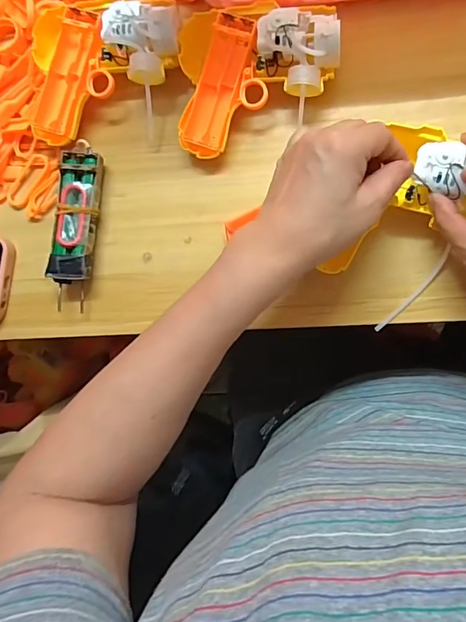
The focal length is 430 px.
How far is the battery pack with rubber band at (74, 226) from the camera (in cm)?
37.5
